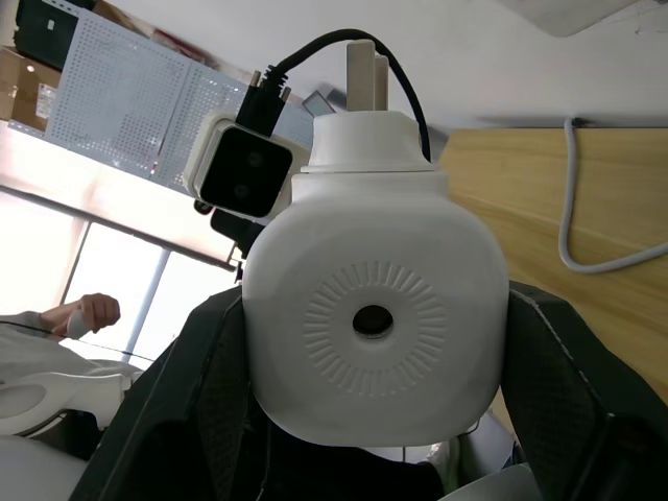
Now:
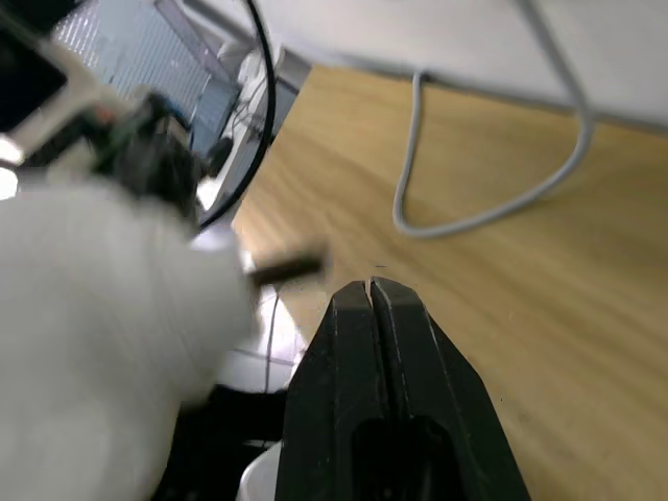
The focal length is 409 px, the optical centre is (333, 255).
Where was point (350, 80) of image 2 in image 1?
[494, 138]
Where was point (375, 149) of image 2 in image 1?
[530, 196]
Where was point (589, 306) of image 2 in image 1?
out of view
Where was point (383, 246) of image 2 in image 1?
[552, 287]
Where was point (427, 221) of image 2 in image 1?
[601, 257]
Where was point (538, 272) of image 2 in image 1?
out of view
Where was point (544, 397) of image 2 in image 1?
out of view
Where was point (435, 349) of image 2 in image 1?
on the gripper
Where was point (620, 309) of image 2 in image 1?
out of view
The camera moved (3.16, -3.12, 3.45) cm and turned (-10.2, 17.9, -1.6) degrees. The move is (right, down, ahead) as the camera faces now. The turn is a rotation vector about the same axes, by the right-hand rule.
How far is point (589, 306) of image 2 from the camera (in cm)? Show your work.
Match in image 1: out of view, so can't triangulate
Estimated depth: about 24.0 cm
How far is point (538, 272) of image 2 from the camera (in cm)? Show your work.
Match in image 1: out of view, so can't triangulate
Estimated depth: about 27.0 cm
